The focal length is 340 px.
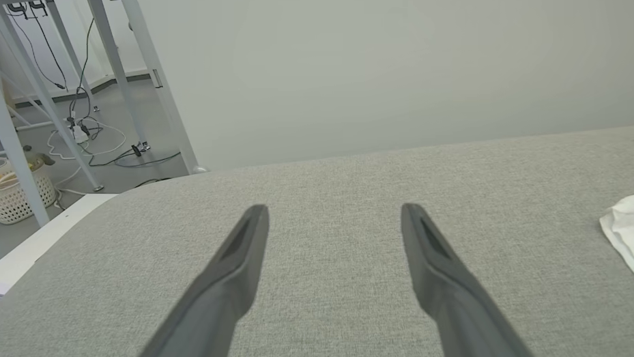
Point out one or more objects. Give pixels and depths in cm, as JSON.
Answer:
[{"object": "basket", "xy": [11, 193], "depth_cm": 110.2}]

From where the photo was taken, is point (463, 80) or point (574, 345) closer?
point (574, 345)

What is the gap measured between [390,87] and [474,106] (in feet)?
0.525

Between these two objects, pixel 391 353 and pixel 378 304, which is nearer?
pixel 391 353

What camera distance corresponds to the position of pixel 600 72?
0.562 m

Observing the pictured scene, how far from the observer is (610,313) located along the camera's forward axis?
0.190m

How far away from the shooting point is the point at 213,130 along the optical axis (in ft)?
2.250

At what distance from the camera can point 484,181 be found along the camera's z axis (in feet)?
1.066

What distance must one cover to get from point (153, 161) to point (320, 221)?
1.351 metres

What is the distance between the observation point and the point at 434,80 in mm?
593

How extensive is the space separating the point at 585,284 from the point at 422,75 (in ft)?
1.498

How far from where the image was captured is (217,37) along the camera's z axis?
0.588 meters

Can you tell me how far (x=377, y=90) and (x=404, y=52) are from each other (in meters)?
0.078

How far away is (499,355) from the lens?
0.057m

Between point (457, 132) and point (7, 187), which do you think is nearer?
point (457, 132)

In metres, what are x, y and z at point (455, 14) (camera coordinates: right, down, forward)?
(0.222, -0.263, 0.535)

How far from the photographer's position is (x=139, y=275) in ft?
0.945

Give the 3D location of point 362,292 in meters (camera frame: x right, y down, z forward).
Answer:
(0.033, 0.081, 0.232)
